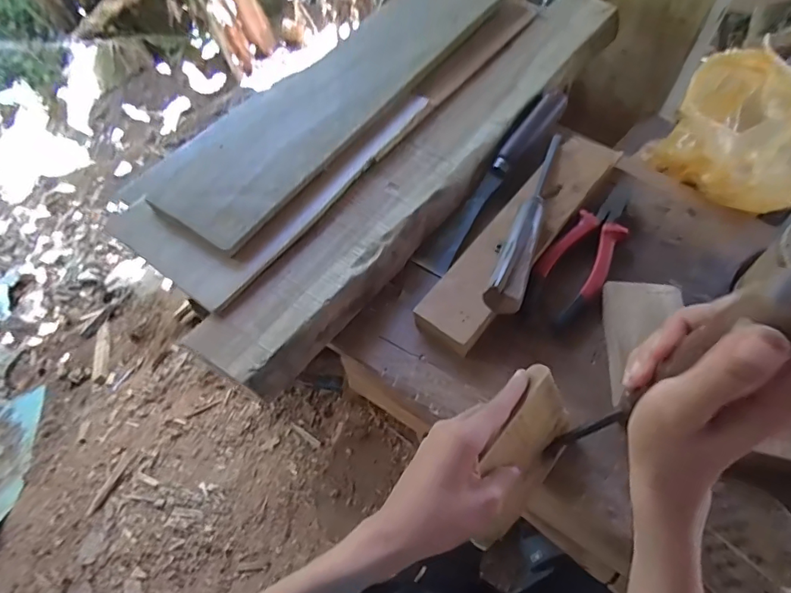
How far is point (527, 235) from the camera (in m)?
0.433
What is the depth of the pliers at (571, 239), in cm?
46.5
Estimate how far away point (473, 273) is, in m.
0.452
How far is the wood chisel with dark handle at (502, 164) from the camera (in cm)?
50.3
